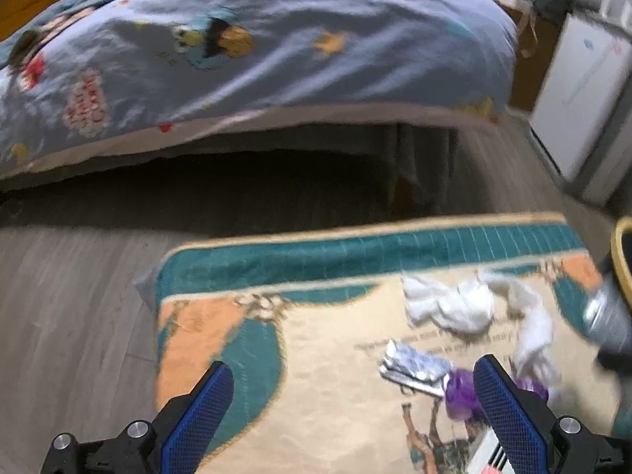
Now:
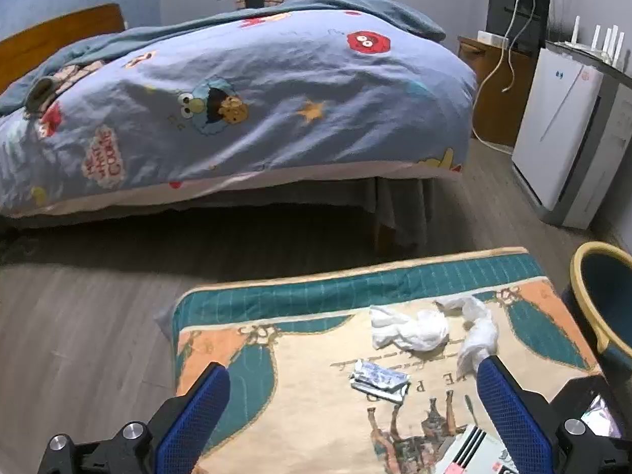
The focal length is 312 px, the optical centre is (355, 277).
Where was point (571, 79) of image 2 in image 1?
[602, 51]
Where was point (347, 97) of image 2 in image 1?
[372, 31]
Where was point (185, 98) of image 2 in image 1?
[180, 30]
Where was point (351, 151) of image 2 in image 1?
[376, 90]
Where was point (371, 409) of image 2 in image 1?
[406, 406]
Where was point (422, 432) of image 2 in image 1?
[465, 434]
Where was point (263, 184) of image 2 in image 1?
[267, 125]
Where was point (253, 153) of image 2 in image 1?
[257, 89]
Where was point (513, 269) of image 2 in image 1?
[555, 239]
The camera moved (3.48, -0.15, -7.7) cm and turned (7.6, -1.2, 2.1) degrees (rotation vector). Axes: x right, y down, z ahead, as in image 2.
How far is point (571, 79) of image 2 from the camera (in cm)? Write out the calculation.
In image 1: (602, 51)
Lens distortion: too large to triangulate
Estimated depth ≈ 63.4 cm
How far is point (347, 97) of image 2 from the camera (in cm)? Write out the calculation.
In image 1: (372, 31)
Lens distortion: too large to triangulate
Estimated depth ≈ 45.4 cm
